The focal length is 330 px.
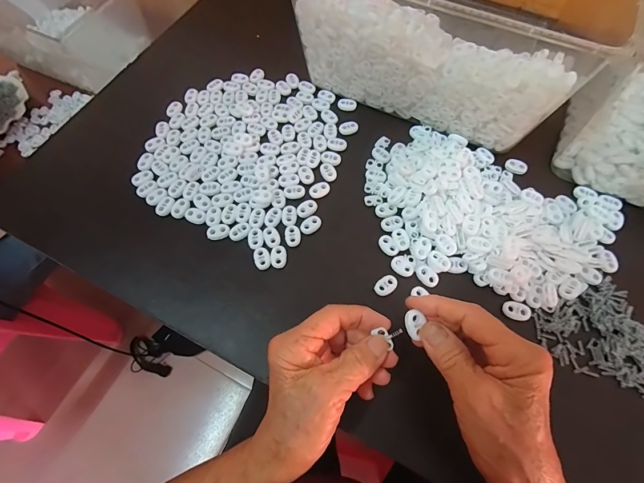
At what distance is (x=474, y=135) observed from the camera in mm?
362

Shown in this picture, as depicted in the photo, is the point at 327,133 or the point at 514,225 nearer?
the point at 514,225

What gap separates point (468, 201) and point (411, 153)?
83mm

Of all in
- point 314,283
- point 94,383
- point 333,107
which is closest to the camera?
point 314,283

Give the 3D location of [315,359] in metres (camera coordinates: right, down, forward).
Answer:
(-0.004, 0.078, 0.218)

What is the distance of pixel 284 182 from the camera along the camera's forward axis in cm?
35.4

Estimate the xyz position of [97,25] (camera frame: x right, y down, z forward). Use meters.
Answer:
(-0.406, -0.391, 0.597)

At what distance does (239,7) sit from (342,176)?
35.3cm

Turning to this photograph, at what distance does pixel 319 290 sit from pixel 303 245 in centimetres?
4.9

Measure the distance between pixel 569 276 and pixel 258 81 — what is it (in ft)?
1.325

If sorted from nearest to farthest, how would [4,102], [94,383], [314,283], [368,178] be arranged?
[314,283]
[368,178]
[4,102]
[94,383]

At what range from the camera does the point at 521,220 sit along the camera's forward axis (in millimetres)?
317

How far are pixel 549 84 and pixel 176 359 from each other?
1.080 metres

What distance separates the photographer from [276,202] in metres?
0.343

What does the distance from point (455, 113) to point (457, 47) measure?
0.201ft

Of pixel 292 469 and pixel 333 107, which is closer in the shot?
pixel 292 469

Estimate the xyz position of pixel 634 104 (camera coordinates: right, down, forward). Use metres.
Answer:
(0.349, -0.153, 0.368)

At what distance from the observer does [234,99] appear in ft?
1.322

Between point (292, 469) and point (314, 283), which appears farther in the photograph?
point (314, 283)

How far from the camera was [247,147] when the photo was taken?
14.47 inches

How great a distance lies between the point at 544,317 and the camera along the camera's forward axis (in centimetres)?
29.8

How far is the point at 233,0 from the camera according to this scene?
1.628 ft

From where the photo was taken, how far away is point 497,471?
0.600 feet
